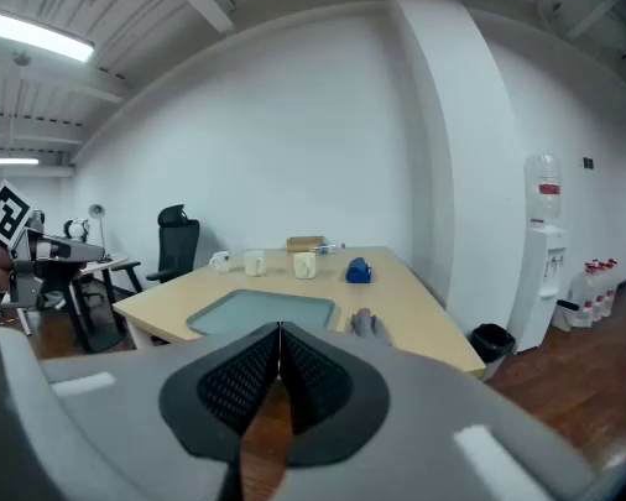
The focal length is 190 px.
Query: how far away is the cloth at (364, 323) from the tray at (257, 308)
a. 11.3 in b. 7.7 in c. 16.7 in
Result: a
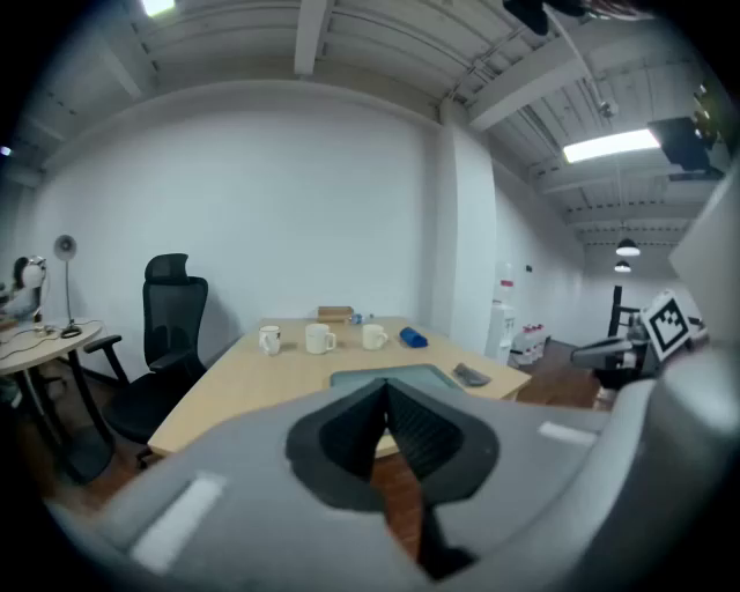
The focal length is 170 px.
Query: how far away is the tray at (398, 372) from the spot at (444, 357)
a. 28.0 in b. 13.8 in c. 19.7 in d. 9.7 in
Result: d
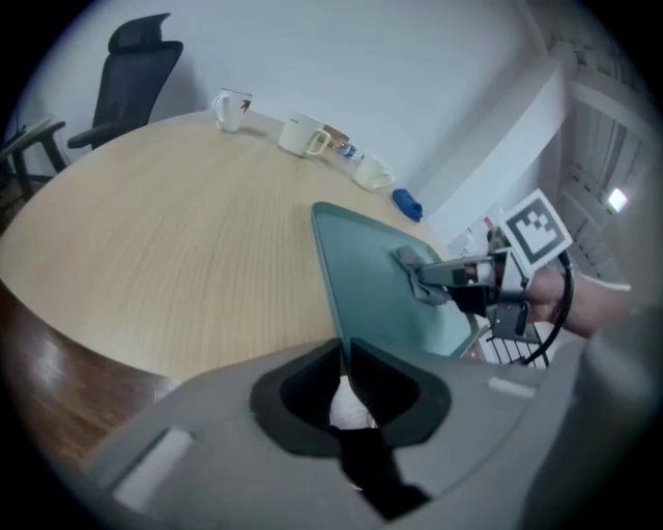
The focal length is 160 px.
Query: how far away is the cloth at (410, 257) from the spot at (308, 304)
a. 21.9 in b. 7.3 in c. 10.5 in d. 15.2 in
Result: b
